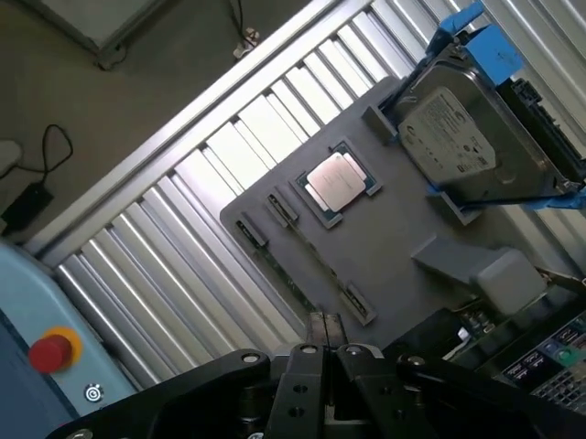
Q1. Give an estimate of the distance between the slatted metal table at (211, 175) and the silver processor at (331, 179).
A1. 11.4cm

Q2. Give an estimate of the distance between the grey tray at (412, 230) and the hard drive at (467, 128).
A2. 13.1cm

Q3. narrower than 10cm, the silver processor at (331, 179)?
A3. yes

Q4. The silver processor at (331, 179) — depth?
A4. 31.6cm

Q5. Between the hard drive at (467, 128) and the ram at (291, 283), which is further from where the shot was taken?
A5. the ram

